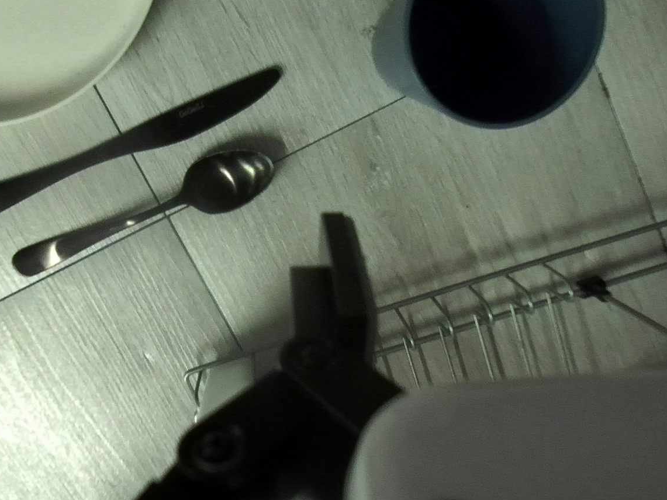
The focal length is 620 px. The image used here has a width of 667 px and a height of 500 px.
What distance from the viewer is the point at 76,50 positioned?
39.5 centimetres

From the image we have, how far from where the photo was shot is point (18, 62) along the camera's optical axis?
0.392 m

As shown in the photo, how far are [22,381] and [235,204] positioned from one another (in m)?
0.207

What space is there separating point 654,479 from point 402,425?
0.092ft

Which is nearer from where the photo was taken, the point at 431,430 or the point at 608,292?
the point at 431,430

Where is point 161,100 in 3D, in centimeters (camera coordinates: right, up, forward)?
(-11.5, 10.0, 41.1)

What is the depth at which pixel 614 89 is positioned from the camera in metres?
0.445

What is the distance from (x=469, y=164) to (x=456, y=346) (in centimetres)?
13.3

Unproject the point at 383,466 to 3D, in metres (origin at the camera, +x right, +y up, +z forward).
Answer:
(0.006, -0.026, 0.078)

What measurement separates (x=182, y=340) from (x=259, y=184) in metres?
0.131

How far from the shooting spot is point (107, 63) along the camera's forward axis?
0.382 metres

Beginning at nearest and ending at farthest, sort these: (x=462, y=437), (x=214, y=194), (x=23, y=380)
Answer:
(x=462, y=437) → (x=214, y=194) → (x=23, y=380)

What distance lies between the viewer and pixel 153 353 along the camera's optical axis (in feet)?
1.480

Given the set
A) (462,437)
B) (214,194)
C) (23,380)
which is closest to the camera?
(462,437)

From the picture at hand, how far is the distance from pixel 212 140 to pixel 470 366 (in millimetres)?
250

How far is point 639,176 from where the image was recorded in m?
0.462

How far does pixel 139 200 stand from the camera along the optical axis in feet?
1.392

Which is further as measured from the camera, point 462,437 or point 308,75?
point 308,75

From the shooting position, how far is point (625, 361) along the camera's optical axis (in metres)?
0.494

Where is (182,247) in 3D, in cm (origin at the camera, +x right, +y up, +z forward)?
(-10.7, 0.1, 43.5)

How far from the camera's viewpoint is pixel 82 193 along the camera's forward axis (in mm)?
419

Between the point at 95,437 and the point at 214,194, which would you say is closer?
the point at 214,194

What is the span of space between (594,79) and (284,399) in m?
0.408
